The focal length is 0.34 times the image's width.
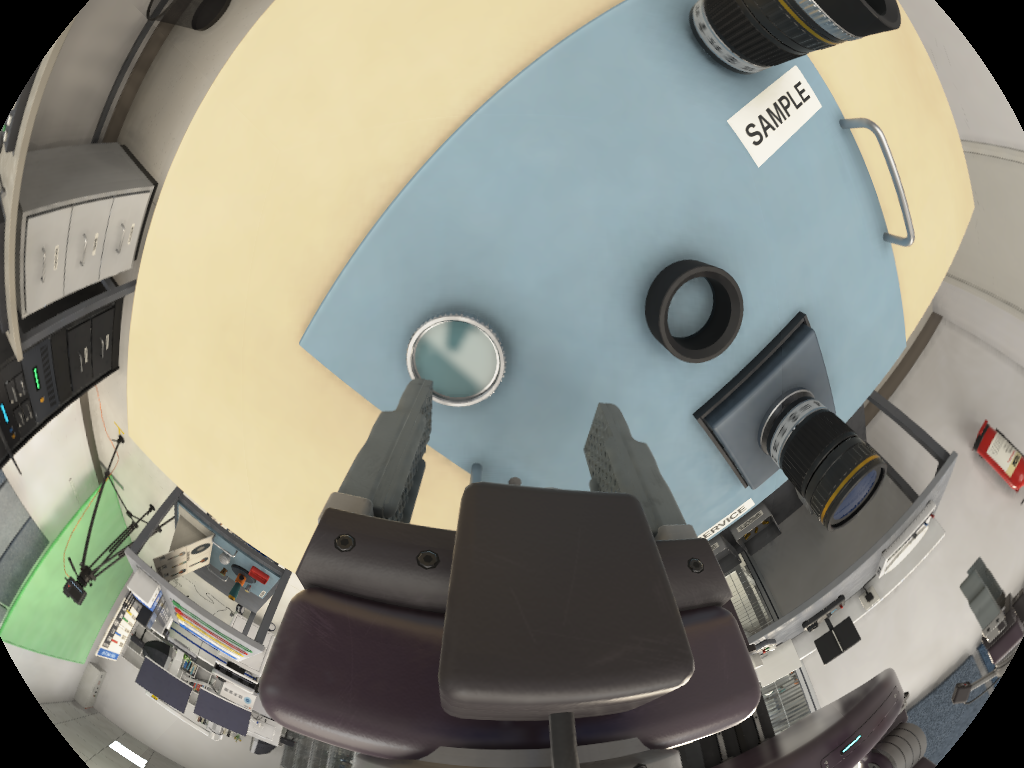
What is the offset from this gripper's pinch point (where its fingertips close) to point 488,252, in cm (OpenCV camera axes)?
(-1.3, -8.7, 2.1)

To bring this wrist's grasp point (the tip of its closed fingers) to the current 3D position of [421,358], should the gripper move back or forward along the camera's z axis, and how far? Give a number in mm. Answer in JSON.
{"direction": "forward", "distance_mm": 40}

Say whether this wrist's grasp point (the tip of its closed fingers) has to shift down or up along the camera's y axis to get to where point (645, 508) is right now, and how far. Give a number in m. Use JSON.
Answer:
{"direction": "down", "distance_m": 0.023}

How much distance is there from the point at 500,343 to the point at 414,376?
2.18 inches

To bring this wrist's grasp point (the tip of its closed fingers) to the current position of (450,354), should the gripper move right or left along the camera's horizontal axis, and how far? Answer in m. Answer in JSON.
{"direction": "left", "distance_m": 0.036}

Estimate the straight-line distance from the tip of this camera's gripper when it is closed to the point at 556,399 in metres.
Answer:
0.070

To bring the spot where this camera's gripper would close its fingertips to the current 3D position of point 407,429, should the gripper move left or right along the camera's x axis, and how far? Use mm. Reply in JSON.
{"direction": "left", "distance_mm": 36}

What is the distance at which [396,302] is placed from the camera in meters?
0.190

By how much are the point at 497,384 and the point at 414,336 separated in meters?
0.056

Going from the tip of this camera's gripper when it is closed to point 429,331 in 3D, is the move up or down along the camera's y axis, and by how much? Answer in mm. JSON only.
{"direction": "up", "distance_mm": 45}

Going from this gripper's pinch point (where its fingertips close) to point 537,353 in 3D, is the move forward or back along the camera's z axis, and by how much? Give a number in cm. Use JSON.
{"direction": "forward", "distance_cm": 4.9}

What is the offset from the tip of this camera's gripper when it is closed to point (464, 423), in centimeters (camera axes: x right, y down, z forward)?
(-3.2, 1.1, 7.2)

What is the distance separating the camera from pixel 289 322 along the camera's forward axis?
0.204 metres

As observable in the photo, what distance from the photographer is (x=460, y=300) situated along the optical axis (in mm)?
191

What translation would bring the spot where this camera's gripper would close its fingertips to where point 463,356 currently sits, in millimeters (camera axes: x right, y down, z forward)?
(-29, -31, 40)

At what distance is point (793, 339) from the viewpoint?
0.622 ft

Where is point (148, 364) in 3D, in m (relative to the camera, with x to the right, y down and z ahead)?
(-0.377, -0.020, 0.213)

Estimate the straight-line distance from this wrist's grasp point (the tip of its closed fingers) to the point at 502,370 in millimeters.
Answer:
47

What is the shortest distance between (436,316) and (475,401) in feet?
0.186

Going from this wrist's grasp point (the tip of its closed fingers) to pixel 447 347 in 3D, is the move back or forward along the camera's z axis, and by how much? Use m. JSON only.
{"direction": "forward", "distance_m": 0.038}
